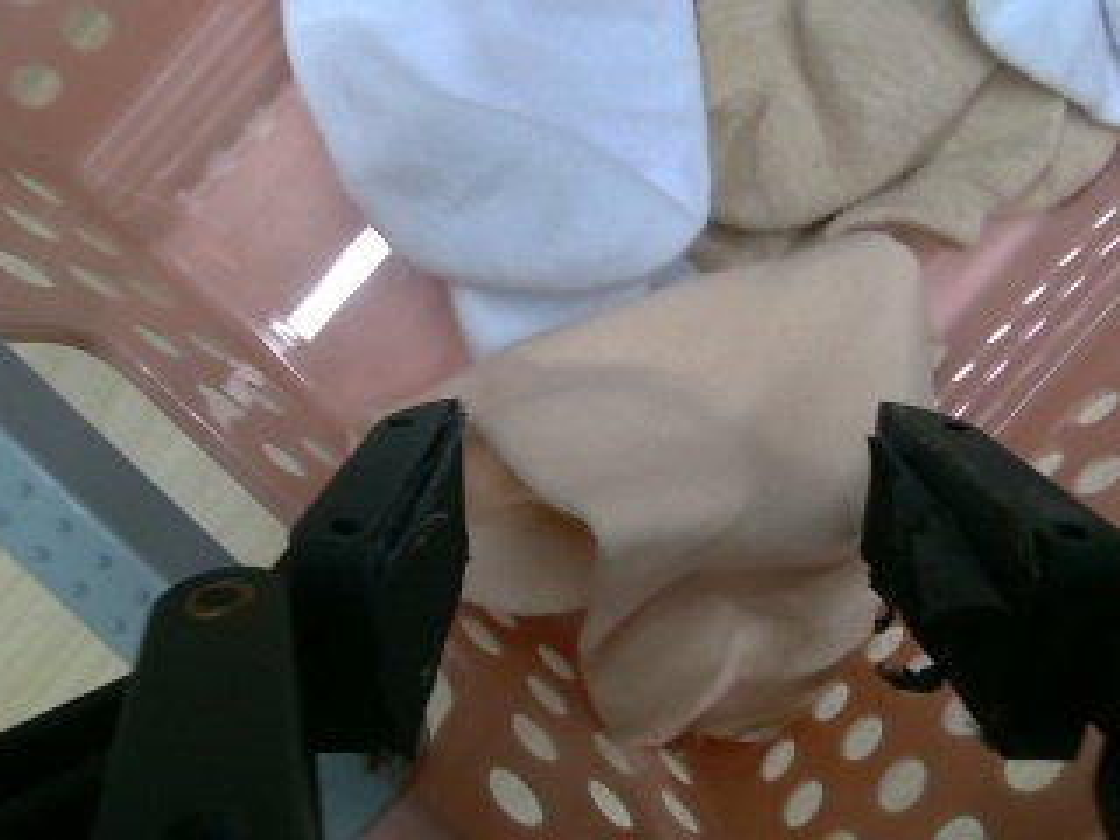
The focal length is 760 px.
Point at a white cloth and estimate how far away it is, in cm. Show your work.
Pixel: (505, 110)
Edge pixels: (341, 168), (708, 168)
Size in the image = 708 - 341 = 367 px
Actual size ≈ 7.1 cm
Depth = focal length · actual size / size in the image = 760 · 7.1 / 367 = 14.7 cm
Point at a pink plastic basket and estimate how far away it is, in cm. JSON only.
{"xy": [110, 211], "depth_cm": 16.3}
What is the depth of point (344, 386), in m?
0.167
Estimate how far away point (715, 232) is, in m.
0.157
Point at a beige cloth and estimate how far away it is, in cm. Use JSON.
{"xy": [666, 463], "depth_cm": 10.7}
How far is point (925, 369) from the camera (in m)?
0.127
